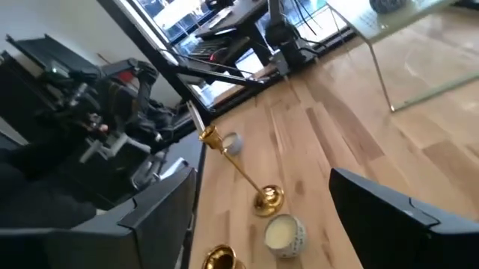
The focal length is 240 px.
In this image, is the shiny gold-brass candlestick seen at (269,201) less than 22 cm from the tips of the fingers? True or false?
false
In this image, is the small patterned candle cup seen at (284,235) less than 20 cm from the tips of the fingers? True or false?
false
